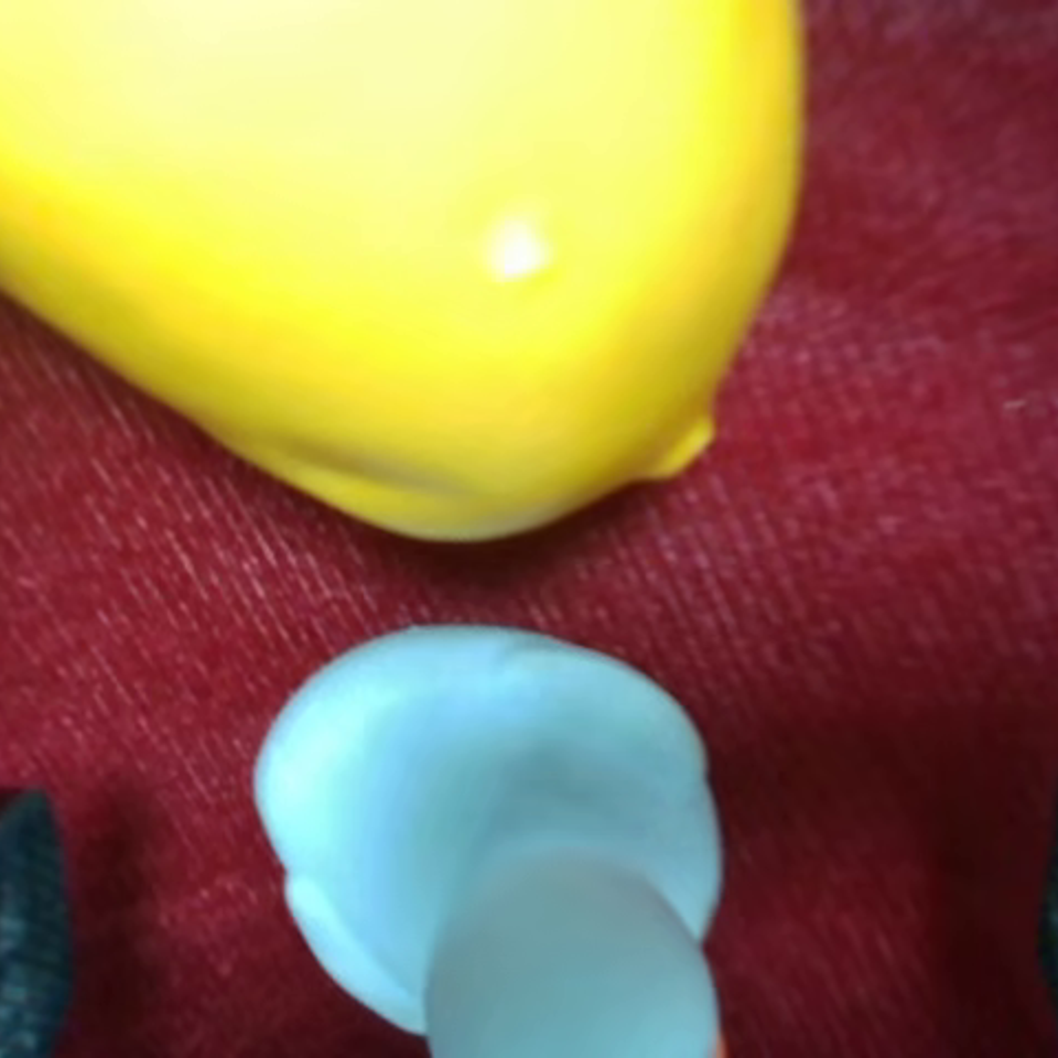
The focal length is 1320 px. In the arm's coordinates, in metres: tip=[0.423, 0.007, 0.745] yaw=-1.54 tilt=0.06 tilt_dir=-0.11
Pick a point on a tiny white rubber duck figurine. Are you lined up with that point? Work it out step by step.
Tiny white rubber duck figurine: at (483, 799)
Going straight down, the gripper lands at: (553, 876)
Offset right in the image ≈ -0.006 m
Offset up in the image ≈ 0.002 m
Image right, in the arm's axes = (cos(yaw), sin(yaw)) = (cos(-1.54), sin(-1.54)) = (0.031, -1.000)
Image up, in the arm's axes = (-sin(yaw), cos(yaw)) = (1.000, 0.031)
Move = offset right × image right + offset up × image up = -0.006 × (0.031, -1.000) + 0.002 × (1.000, 0.031) = (0.002, 0.006) m
Target = tip + move = (0.423, 0.007) + (0.002, 0.006) = (0.425, 0.013) m
Distance to move = √(0.002² + 0.006²) = 0.006 m
Lined up (within 0.02 m)? 0.006 < 0.02, so yes
